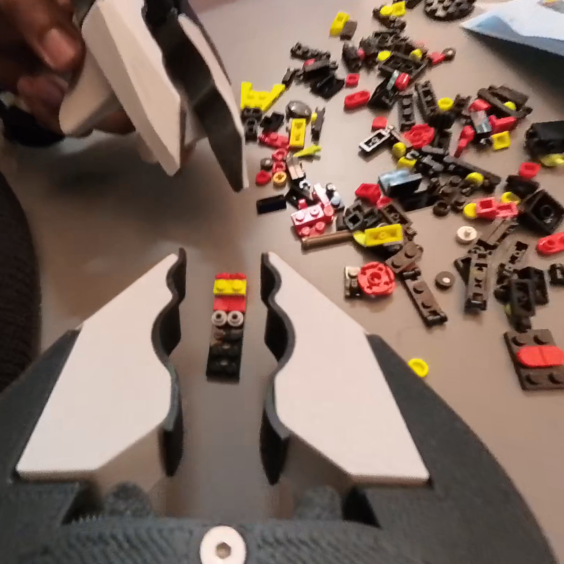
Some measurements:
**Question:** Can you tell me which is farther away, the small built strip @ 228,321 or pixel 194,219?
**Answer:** pixel 194,219

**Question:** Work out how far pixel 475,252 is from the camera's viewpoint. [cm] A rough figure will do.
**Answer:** about 19 centimeters

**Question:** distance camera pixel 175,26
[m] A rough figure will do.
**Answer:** about 0.18 meters

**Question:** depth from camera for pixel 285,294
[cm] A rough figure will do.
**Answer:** about 11 centimeters

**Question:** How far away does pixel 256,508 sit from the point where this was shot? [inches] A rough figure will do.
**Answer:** about 6 inches

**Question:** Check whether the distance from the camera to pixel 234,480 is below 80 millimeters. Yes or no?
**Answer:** no

